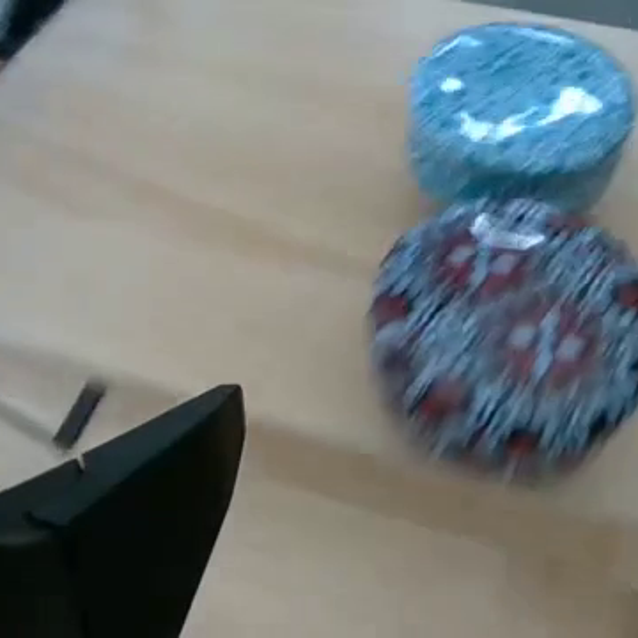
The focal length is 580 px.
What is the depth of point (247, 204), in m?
0.183
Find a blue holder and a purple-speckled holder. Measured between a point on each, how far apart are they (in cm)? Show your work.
Blue holder: at (521, 108), depth ≈ 14.7 cm
Purple-speckled holder: at (516, 334), depth ≈ 12.0 cm
Offset in the image plane ≈ 5.7 cm
Depth offset = 14.7 - 12.0 = 2.7 cm
Straight-line distance = √(offset in the image plane² + depth offset²) = √(5.7² + 2.7²) = 6.3 cm
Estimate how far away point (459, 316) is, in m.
0.124
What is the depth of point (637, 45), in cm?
22.8
